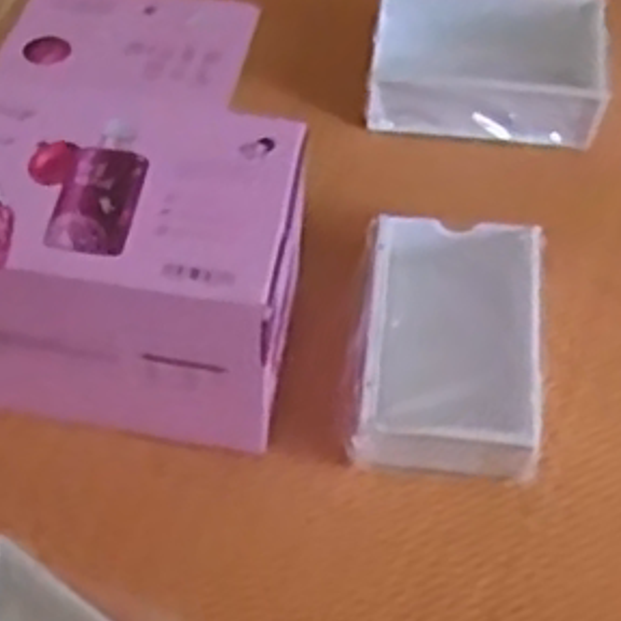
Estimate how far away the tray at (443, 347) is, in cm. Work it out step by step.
Endpoints: (436, 220), (436, 472)
True size ~ 18.1 cm
Size in the image = 472 - 220 = 252 px
Focal length ~ 1210 px
Depth = focal length * true size / size in the image = 1210 * 18.1 / 252 = 86.9 cm
